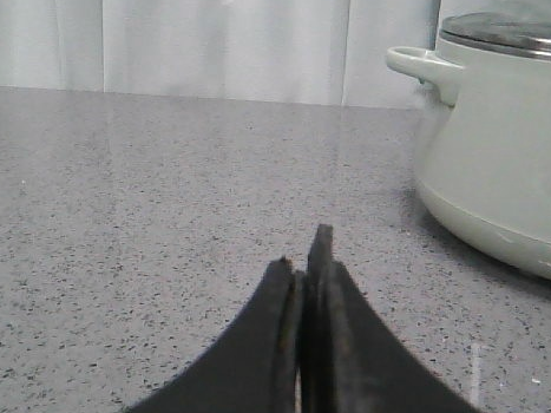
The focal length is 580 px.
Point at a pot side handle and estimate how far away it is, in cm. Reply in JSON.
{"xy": [422, 64], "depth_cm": 34.7}
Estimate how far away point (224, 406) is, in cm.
6.6
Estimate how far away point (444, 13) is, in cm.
73.9
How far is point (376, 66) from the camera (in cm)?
77.0
